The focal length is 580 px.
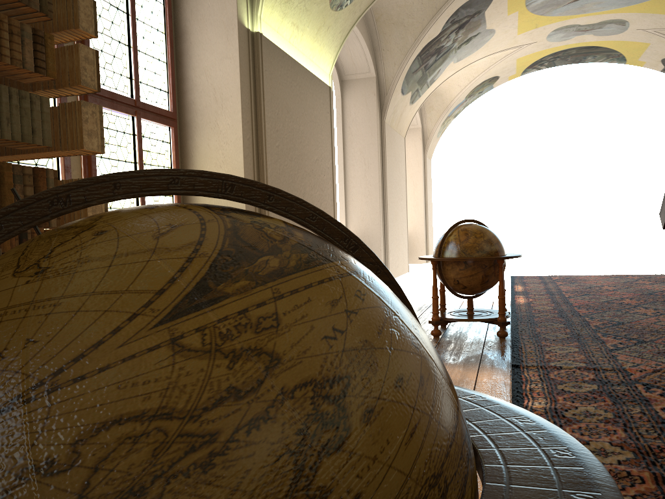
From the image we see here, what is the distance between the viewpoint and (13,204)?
0.79m

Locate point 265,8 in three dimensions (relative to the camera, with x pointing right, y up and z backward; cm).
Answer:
(-88, 335, -764)

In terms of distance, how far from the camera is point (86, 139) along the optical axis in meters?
3.14

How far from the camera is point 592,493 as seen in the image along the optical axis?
29.5 inches

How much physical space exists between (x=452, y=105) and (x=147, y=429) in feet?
73.7

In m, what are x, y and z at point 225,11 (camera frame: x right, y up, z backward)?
(-1.33, 3.11, -7.18)

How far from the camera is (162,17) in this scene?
714 centimetres

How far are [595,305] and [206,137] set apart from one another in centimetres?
648

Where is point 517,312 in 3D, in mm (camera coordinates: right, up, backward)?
(2809, -778, -8755)

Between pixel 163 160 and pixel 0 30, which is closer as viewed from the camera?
pixel 0 30

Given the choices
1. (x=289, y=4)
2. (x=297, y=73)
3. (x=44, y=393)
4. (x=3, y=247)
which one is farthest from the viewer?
(x=297, y=73)

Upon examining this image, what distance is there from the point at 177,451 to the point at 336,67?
14.8m

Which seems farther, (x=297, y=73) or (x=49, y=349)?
(x=297, y=73)

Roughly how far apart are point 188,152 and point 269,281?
715 cm

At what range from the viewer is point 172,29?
23.7 ft

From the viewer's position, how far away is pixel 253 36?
7529 millimetres

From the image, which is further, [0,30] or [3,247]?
[3,247]

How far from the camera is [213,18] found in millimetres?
7232

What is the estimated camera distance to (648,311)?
27.4ft

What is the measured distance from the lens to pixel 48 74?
2.92 meters

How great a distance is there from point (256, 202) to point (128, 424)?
1.64ft

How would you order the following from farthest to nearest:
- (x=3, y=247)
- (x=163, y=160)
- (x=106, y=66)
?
1. (x=163, y=160)
2. (x=106, y=66)
3. (x=3, y=247)

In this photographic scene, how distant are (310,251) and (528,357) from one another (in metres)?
5.40
